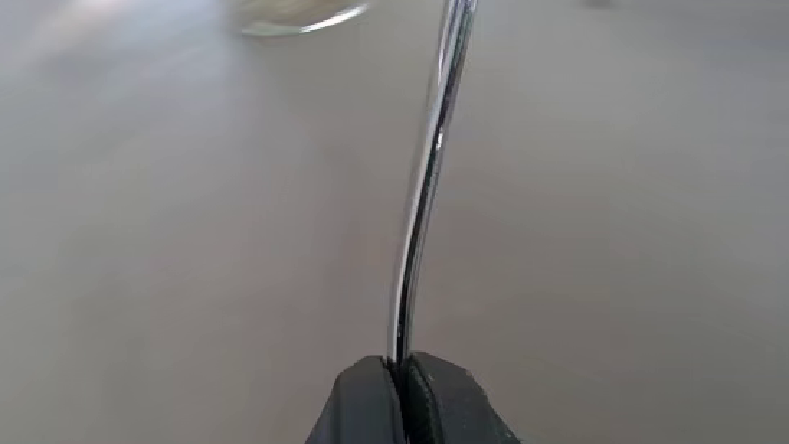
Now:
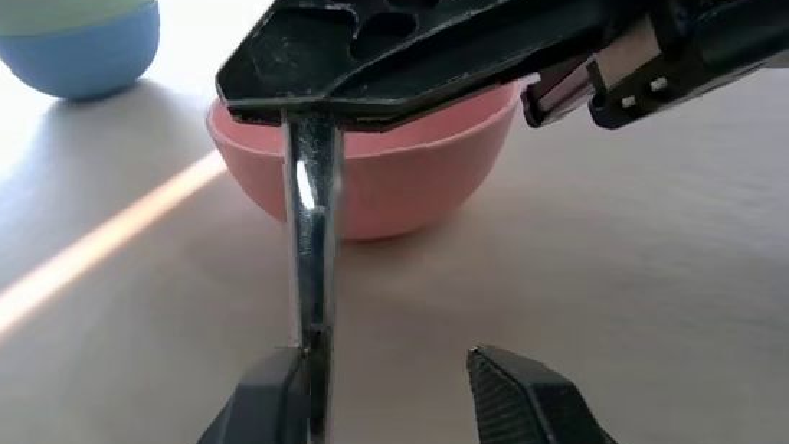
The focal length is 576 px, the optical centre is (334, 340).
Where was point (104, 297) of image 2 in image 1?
out of view
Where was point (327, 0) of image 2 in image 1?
out of view
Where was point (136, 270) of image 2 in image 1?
out of view
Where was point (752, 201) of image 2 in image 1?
out of view
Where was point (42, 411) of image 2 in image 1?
out of view
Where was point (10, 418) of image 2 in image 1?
out of view
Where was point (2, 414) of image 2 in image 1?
out of view
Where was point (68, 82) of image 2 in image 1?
out of view
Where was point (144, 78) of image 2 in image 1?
out of view
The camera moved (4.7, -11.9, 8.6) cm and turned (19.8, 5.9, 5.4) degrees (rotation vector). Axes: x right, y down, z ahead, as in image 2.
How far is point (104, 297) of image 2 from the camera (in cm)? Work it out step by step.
Same point in image 1: out of view, so can't triangulate
Depth ~ 24.8 cm
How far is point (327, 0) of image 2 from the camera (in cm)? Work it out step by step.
Same point in image 1: out of view, so can't triangulate
Depth ~ 8.6 cm
